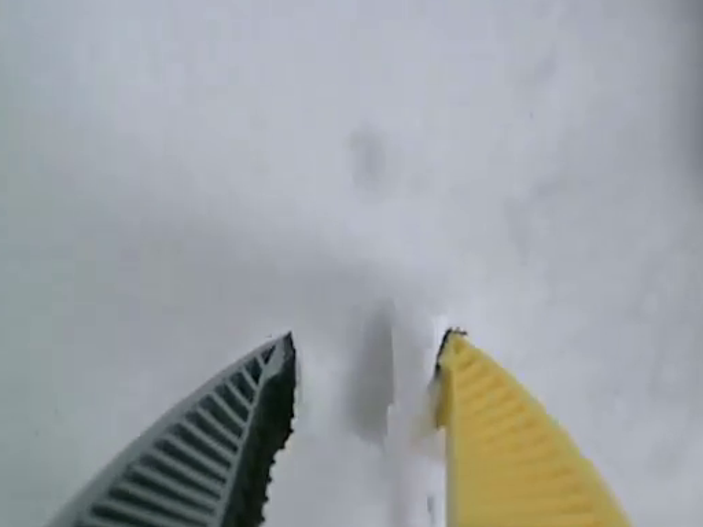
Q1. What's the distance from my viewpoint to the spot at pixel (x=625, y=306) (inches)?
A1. 6 inches.

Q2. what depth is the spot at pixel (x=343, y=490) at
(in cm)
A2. 16 centimetres.

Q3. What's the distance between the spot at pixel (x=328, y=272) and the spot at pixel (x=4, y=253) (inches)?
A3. 3 inches.

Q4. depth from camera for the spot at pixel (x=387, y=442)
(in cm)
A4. 15 centimetres.

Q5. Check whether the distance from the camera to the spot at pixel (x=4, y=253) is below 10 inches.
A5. Yes.

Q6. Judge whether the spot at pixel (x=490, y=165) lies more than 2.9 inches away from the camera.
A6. Yes.

